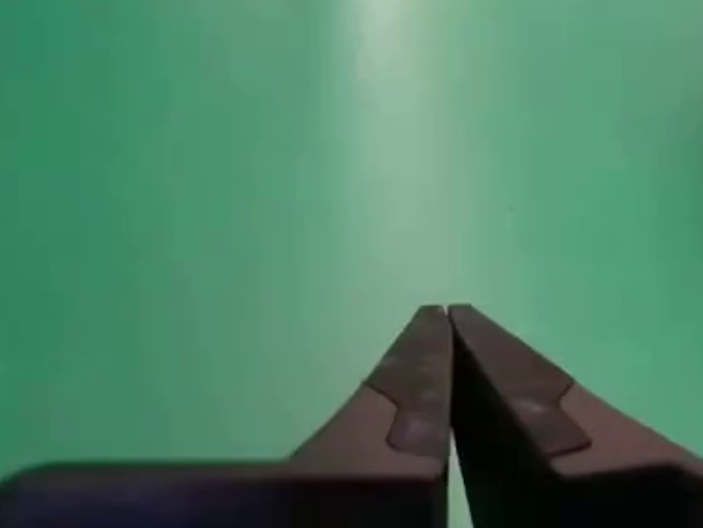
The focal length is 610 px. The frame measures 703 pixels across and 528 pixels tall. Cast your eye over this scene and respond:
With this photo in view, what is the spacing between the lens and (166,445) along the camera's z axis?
20.8 cm

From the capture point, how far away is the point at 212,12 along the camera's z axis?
30.9 cm

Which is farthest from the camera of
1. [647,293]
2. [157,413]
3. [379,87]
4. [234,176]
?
[379,87]

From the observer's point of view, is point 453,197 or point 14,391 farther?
point 453,197

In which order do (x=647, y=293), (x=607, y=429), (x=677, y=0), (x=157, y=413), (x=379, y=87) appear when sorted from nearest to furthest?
(x=607, y=429) → (x=157, y=413) → (x=647, y=293) → (x=379, y=87) → (x=677, y=0)

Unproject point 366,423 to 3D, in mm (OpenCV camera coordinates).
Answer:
(2, 17, 66)

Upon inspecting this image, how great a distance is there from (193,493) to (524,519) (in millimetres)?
42

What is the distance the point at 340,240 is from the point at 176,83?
11.4cm

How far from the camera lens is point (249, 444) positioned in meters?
0.208

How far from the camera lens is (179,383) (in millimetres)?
218

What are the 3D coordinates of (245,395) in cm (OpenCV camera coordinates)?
(-3.6, 4.5, 21.6)

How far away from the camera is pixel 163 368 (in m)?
0.220

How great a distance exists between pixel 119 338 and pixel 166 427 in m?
0.038

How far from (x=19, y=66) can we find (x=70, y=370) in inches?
6.19

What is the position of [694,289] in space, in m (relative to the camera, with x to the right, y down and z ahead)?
(0.136, 0.010, 0.238)

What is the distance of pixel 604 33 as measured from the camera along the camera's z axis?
309 millimetres

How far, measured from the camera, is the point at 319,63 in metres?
0.293

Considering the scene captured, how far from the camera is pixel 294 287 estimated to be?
236 mm

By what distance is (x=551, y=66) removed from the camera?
0.296 m

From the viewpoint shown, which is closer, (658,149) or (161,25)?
(658,149)

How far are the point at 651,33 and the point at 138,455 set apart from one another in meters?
0.310

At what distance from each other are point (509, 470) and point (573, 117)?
24.5 cm

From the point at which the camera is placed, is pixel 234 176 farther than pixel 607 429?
Yes
